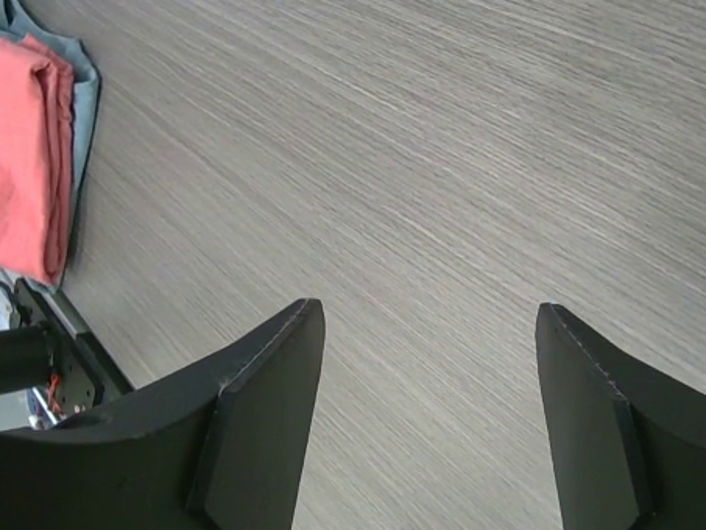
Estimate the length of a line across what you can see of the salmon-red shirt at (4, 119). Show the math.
Real size ≈ 20.8 cm
Edge pixels: (4, 39), (4, 267)
Size in the image = 267 − 39 = 228 px
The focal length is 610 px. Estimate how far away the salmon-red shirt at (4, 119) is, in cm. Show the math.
Depth = focal length × real size ÷ size in the image = 610 × 20.8 ÷ 228 = 55.6 cm
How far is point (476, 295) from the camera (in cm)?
31.4
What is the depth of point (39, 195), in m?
0.542
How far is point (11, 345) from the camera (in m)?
0.574
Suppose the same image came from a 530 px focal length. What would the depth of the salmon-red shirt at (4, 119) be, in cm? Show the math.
Depth = focal length × real size ÷ size in the image = 530 × 20.8 ÷ 228 = 48.4 cm
